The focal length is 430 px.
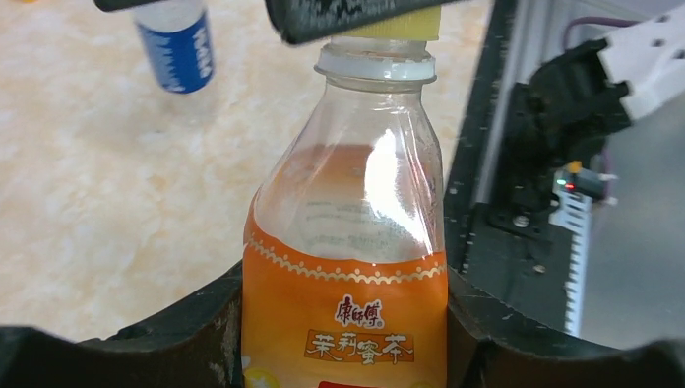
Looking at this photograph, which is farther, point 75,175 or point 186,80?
point 75,175

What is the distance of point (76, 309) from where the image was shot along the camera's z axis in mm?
362

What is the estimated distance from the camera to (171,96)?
0.457 m

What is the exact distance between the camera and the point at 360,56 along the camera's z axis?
10.0cm

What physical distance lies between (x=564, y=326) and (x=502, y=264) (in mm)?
84

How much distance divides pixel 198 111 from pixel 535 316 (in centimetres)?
40.6

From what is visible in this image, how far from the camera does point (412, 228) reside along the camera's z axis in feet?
0.312

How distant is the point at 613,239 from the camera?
0.472 m

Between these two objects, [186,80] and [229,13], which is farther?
[229,13]

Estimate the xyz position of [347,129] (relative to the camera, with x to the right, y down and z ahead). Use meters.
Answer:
(0.001, -0.015, 0.100)

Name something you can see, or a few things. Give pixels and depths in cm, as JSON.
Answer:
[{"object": "squat orange-labelled bottle", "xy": [352, 260], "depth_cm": 9.1}, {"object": "slim blue-labelled bottle", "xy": [179, 48], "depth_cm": 33.8}, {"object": "cap", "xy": [407, 27], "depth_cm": 9.6}]

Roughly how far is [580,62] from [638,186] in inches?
9.18

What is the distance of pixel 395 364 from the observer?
0.092 m

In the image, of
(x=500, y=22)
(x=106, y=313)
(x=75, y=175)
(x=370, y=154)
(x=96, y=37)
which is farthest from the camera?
(x=500, y=22)

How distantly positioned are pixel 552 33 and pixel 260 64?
15.91 inches

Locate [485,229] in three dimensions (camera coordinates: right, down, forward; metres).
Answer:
(0.152, 0.038, 0.452)

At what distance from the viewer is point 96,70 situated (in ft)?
1.492

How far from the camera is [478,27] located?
57.1cm
